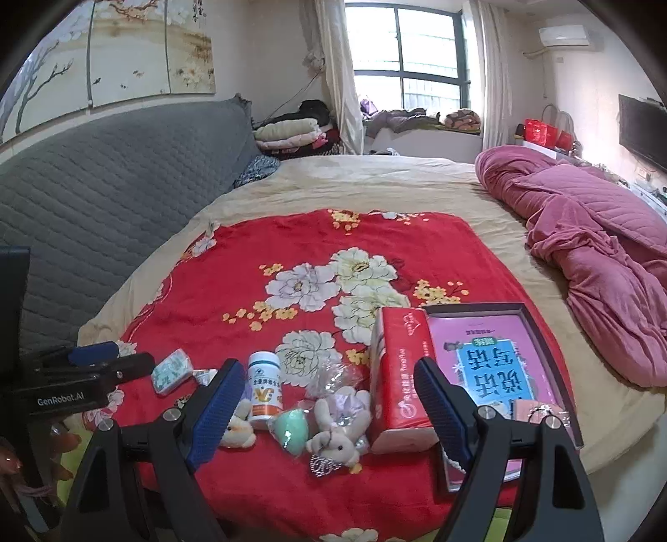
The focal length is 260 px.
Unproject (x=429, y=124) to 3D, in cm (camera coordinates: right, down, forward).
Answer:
(112.7, -191.7, 231.2)

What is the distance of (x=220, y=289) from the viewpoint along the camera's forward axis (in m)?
0.547

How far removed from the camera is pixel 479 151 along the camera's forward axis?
2377 mm

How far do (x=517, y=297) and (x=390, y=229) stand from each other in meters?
0.387

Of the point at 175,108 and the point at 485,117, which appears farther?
the point at 485,117

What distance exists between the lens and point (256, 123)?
199.4 centimetres

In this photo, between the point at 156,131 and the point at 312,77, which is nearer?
the point at 156,131

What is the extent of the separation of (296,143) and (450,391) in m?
2.018

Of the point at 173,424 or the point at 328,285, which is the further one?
the point at 328,285

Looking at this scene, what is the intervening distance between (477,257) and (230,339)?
59.5 centimetres

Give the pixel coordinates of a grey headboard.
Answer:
(104, 175)

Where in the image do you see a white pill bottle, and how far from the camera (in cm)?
(264, 387), 31.4 cm

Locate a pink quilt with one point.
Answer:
(591, 233)

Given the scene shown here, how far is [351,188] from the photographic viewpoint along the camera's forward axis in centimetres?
105.3

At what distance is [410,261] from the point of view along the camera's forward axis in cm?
57.5

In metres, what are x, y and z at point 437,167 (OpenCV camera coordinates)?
(0.650, -0.756, 1.337)

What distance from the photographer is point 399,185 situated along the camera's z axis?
42.13 inches

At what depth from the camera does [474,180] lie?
44.72 inches

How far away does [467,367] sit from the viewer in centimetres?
34.4

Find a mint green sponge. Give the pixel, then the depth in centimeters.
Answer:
(289, 429), 26.4 centimeters

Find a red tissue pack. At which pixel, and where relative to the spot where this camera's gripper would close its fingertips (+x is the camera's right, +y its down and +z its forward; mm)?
(397, 375), offset (72, 56, 136)

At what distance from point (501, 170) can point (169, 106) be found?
63.06 inches
